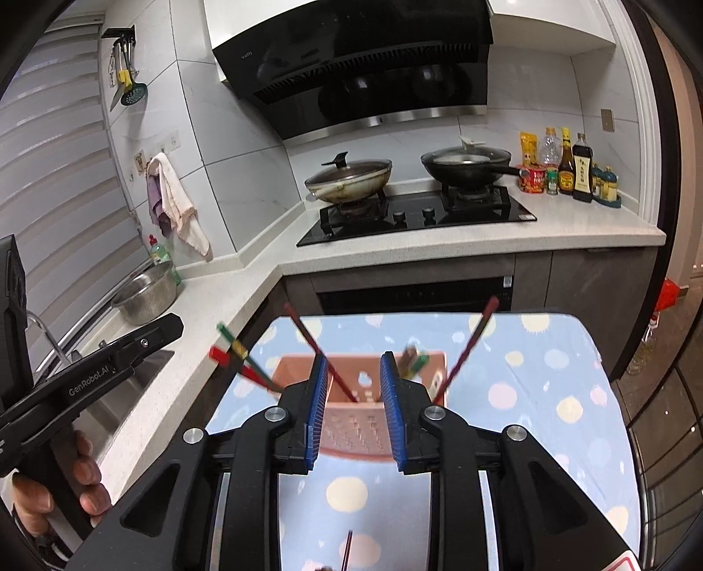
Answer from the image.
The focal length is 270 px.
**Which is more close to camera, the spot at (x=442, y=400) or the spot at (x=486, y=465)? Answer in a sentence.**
That's the spot at (x=486, y=465).

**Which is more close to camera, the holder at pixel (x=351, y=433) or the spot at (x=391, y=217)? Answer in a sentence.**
That's the holder at pixel (x=351, y=433).

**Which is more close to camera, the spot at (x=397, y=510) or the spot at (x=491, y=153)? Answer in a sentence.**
That's the spot at (x=397, y=510).

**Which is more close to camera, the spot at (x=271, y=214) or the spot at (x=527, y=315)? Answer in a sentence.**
That's the spot at (x=527, y=315).

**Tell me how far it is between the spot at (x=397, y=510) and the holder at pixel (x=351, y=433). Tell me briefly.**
Looks like 118 millimeters.

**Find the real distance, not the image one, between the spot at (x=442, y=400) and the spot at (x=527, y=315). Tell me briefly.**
~296 millimeters

